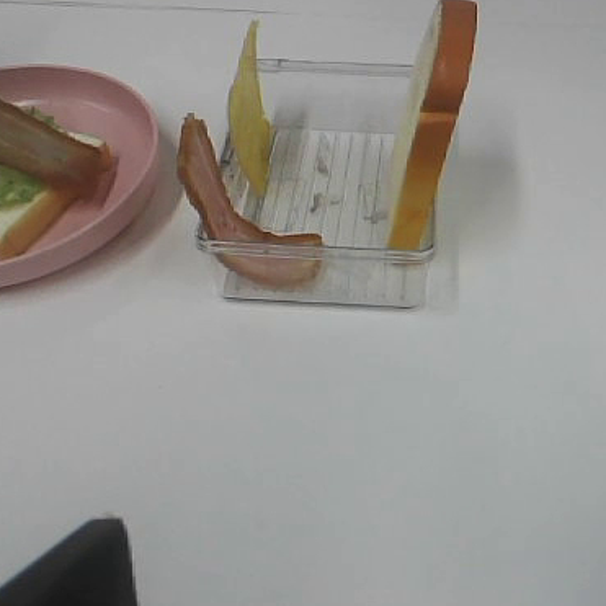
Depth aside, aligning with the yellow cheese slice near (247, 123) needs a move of 76 mm left and 22 mm up.
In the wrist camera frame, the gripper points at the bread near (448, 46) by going up.
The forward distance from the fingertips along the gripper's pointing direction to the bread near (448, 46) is 352 mm.
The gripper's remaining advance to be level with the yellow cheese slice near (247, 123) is 441 mm.
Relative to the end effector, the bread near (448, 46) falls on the right.
